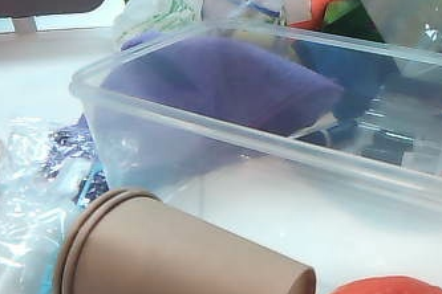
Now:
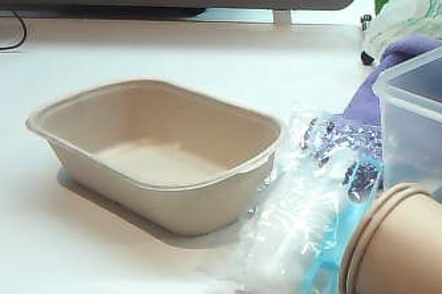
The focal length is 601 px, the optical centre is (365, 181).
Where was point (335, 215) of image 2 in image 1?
[60, 234]
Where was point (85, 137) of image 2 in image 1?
out of view
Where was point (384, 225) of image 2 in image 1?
[93, 237]
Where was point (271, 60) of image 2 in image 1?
[9, 73]
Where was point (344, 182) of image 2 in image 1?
[76, 196]
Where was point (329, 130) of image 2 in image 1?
[58, 142]
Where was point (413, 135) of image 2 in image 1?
[127, 137]
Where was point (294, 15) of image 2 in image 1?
[38, 21]
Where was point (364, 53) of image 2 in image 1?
hidden
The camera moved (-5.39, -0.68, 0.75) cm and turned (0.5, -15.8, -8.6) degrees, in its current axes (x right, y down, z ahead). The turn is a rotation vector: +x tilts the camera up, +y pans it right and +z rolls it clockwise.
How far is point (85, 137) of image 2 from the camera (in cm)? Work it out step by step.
Same point in image 1: out of view, so can't triangulate
Depth by eye ≈ 46.8 cm
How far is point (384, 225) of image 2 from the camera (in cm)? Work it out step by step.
Same point in image 1: (93, 237)
Lens distortion: small
With the camera's turn undone = (93, 237) rotated by (-0.5, 15.8, 8.6) degrees = (269, 211)
Shift in x = 269 - 384 = -115 px
Pixels from centre = 269 - 365 = -96 px
Depth = (focal length * move right - pixels from centre * move ahead) / shift = (601 * (-5.39) - (-96) * 0.75) / (-115) = (-3239.39 - (-72)) / (-115) = -3167.39 / (-115) = 27.5 cm
